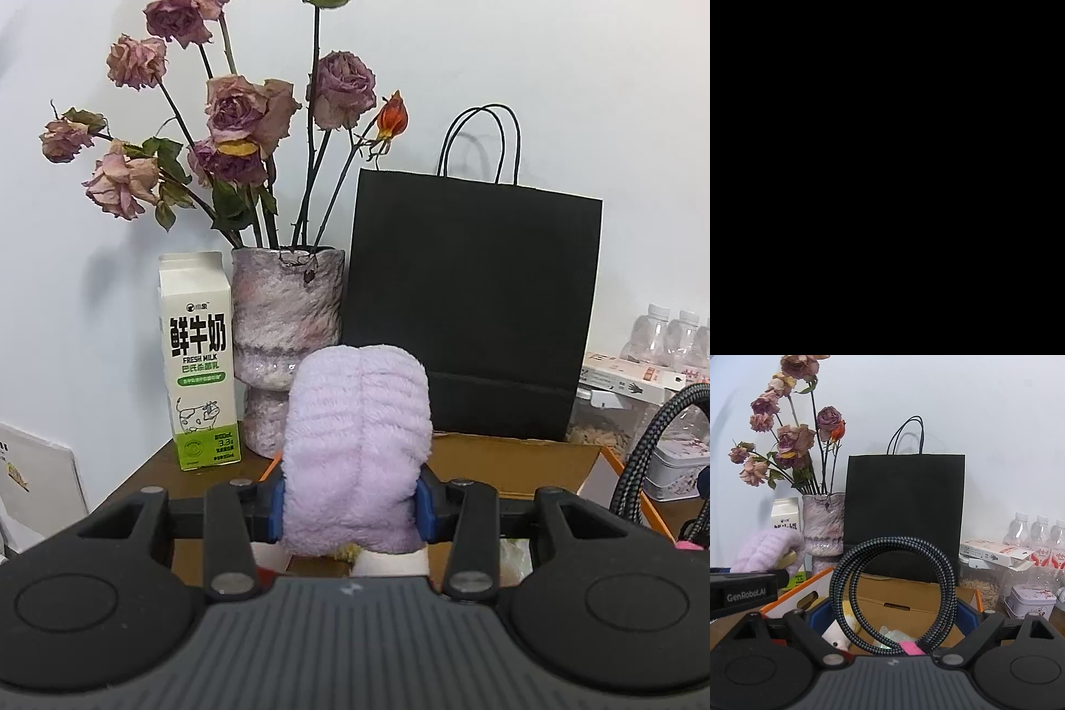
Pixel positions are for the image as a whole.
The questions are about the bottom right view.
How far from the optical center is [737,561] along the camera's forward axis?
15.6 cm

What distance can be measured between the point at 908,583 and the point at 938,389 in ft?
1.61

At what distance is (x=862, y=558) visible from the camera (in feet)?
0.41

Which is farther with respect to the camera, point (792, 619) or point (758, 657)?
point (792, 619)

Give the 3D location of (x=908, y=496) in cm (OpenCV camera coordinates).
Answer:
(4.1, -7.1, 39.3)

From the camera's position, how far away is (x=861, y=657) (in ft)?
0.17

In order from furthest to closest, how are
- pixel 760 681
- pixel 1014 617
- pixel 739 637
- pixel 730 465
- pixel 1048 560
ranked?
1. pixel 730 465
2. pixel 1048 560
3. pixel 1014 617
4. pixel 739 637
5. pixel 760 681

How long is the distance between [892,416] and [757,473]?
0.36 metres

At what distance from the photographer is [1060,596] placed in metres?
0.36

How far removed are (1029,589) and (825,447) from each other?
22.00 inches

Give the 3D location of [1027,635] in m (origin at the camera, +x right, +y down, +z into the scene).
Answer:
(0.055, 0.039, 0.058)

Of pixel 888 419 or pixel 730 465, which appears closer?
pixel 888 419

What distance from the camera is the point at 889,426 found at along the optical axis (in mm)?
484

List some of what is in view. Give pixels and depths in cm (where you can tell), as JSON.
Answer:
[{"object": "coiled braided cable", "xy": [893, 589]}, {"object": "white plush", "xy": [836, 638], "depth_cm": 25.3}]

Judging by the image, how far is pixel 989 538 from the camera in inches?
18.16

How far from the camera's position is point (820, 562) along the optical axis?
0.48 meters

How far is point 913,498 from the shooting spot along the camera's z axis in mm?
390

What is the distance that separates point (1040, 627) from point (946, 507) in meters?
0.32
